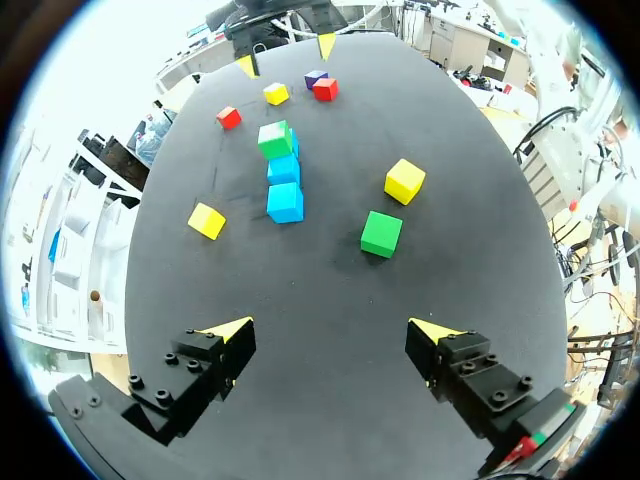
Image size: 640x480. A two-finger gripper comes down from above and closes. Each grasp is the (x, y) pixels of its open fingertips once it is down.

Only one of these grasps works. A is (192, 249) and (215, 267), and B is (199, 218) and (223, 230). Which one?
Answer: B

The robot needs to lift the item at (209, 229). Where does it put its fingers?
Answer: [[210, 203], [217, 244]]

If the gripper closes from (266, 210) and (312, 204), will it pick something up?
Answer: Yes

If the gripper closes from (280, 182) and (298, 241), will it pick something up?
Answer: No

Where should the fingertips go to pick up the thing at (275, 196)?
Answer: [[265, 211], [313, 204]]

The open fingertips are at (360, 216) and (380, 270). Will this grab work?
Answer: Yes

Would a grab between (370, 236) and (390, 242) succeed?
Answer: No

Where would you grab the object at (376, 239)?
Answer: [[354, 230], [405, 247]]

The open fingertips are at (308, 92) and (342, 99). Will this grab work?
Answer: Yes

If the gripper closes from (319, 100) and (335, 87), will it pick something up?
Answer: Yes

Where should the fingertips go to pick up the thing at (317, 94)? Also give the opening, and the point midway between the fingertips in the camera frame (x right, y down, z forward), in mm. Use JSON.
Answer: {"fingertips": [[304, 101], [342, 84]], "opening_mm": 82, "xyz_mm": [-9, -258, 289]}

